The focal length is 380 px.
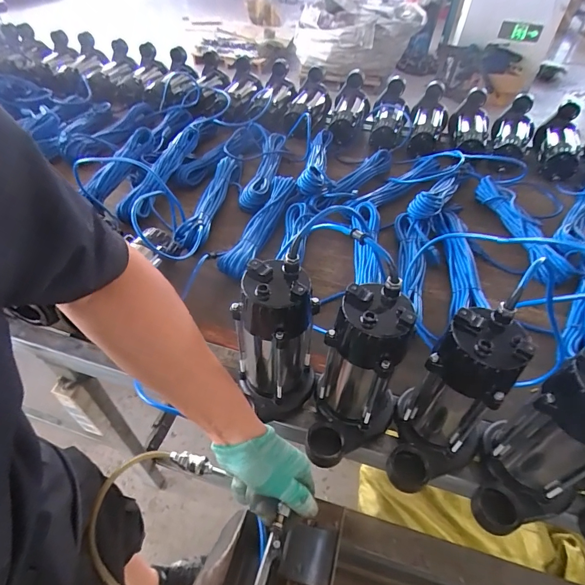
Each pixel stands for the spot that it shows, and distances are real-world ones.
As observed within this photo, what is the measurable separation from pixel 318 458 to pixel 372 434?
0.288 feet

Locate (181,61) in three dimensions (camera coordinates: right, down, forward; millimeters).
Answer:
(-375, -782, 1283)

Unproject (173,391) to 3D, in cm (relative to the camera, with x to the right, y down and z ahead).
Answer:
(-12.9, 10.7, 40.9)

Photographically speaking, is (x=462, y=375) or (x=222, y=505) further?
(x=222, y=505)

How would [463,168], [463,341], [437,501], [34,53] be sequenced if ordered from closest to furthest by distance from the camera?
[463,341] → [463,168] → [437,501] → [34,53]

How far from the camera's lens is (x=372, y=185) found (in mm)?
996

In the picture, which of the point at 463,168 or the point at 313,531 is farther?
the point at 463,168

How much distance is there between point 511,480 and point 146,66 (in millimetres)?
1618

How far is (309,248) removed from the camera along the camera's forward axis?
0.841 metres

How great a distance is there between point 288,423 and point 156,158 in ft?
2.540

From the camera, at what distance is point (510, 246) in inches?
32.62

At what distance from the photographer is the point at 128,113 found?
1193 millimetres

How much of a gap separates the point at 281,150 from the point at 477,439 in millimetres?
887

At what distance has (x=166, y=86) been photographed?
1.235m

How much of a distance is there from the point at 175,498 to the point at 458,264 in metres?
1.094

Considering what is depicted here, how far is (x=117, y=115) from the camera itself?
120.0 centimetres

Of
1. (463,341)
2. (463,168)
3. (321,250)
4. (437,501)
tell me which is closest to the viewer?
(463,341)

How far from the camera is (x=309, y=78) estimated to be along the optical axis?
1.232m

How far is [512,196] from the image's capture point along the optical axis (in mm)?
899

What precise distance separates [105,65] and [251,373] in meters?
1.396

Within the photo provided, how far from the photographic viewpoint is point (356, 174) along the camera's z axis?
0.987 meters

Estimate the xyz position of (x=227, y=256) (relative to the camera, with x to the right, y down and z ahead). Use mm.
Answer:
(-131, -73, 765)
